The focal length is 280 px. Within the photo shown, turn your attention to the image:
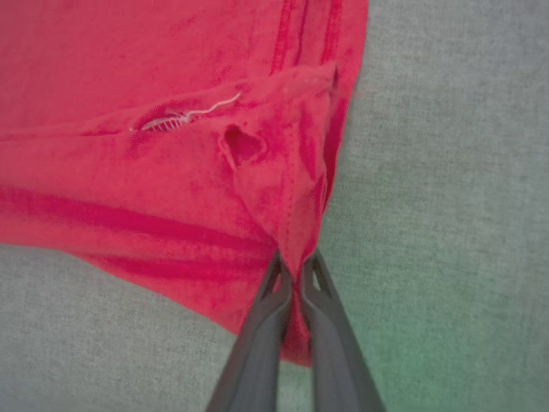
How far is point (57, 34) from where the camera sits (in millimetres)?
143

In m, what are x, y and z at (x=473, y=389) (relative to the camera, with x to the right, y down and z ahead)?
(0.074, 0.069, 0.098)

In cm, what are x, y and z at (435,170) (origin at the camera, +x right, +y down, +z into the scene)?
(6.4, -1.4, 10.8)

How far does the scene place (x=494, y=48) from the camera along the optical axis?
11.0cm

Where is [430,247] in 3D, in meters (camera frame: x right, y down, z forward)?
(0.060, 0.016, 0.105)

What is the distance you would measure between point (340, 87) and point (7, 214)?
16.6 cm

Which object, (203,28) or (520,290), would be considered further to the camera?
(203,28)

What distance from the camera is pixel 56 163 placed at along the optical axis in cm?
12.7

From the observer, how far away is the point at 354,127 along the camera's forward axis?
11.5 cm

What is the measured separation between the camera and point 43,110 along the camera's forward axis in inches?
5.55

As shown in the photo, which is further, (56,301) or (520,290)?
(56,301)

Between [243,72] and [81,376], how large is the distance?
0.159 metres

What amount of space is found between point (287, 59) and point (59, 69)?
11.6 centimetres

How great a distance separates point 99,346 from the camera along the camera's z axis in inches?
5.19

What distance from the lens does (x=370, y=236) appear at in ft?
0.362

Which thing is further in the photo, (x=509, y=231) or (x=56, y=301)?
(x=56, y=301)

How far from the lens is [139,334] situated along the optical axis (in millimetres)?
128

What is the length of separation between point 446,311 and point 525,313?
28 mm

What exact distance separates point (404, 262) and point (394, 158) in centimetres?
4.2

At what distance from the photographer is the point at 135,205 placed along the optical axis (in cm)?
11.9

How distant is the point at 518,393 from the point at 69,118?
224 mm
